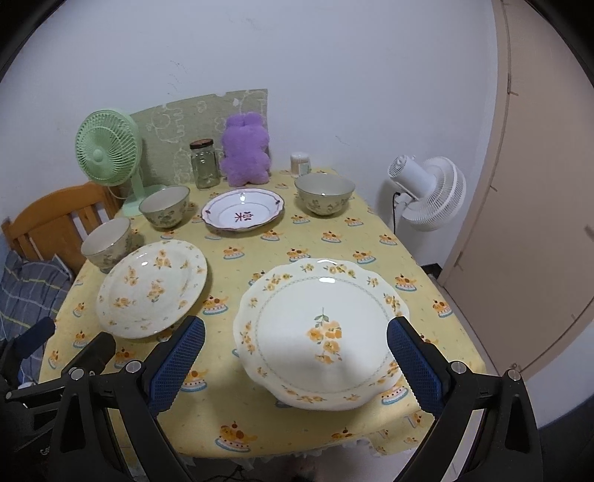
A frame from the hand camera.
The scalloped floral plate at pixel (323, 332) sits 10.8 inches from the camera.
In this image, the depth of the white plate at pixel (243, 214) is roughly 19.5 inches.
The distance from the camera to the spot at pixel (453, 240) exceeds that to the spot at pixel (379, 92) by 22.3 inches.
The spot at pixel (252, 426) is at a depth of 7.3 inches.
From the viewpoint of this photo, the spot at pixel (464, 192) is 22.4 inches away.
Measured from the camera, the closer of the spot at pixel (215, 106) and the spot at pixel (432, 329) is the spot at pixel (432, 329).
